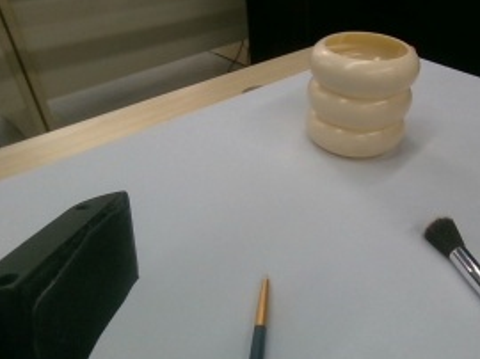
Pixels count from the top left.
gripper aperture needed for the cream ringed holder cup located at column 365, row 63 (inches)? 3.8 in
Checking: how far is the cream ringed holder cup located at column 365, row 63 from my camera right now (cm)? 32.9 cm
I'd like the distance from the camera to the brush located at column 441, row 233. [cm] 28.8 cm
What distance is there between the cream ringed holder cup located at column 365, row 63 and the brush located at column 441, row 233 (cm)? 15.4 cm
